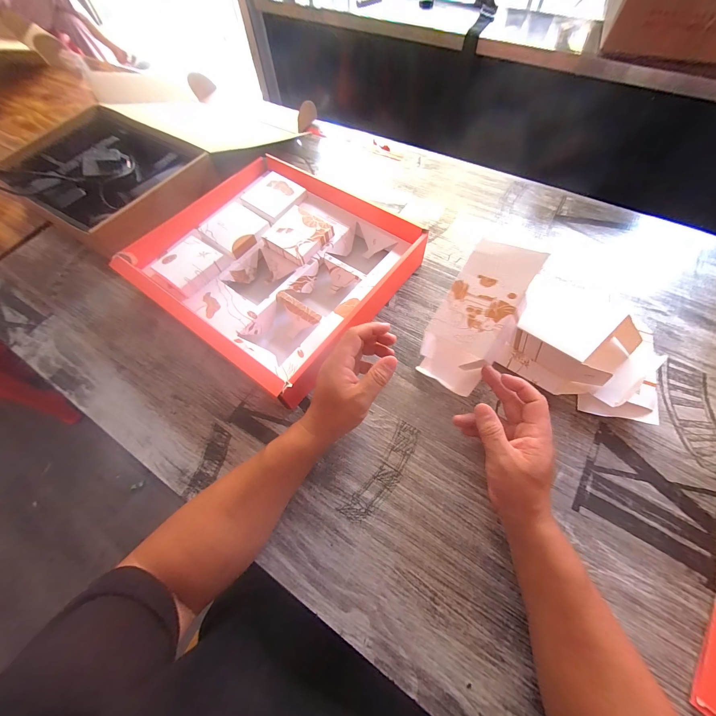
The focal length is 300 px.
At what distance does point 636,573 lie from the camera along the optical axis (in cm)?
32.0

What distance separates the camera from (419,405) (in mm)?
414

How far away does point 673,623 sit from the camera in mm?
300

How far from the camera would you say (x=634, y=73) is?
2.224 feet

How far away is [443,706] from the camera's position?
11.17 inches

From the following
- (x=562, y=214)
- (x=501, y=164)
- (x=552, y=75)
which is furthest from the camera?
(x=501, y=164)

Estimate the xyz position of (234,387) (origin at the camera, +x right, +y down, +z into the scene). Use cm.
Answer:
(-18.1, 4.4, 44.1)

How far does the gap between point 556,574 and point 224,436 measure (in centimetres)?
39.4

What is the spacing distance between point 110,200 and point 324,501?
2.205ft

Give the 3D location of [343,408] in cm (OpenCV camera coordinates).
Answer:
(-1.5, 5.2, 31.1)

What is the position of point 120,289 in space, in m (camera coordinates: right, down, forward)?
(-0.428, -0.123, 0.542)

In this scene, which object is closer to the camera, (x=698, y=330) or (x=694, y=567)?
(x=694, y=567)

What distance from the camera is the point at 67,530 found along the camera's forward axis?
108.2 cm

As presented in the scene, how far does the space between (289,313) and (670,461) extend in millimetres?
536

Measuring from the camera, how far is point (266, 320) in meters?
0.465

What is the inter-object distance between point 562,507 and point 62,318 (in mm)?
811

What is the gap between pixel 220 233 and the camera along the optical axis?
1.657 feet

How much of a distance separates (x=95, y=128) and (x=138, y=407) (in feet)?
2.361

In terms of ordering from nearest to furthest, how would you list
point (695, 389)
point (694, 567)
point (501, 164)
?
point (694, 567) < point (695, 389) < point (501, 164)

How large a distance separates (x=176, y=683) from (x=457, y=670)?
0.251 meters

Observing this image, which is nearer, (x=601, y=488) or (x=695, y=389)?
(x=601, y=488)

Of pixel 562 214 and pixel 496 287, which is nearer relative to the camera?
pixel 496 287

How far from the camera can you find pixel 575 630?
25.4cm
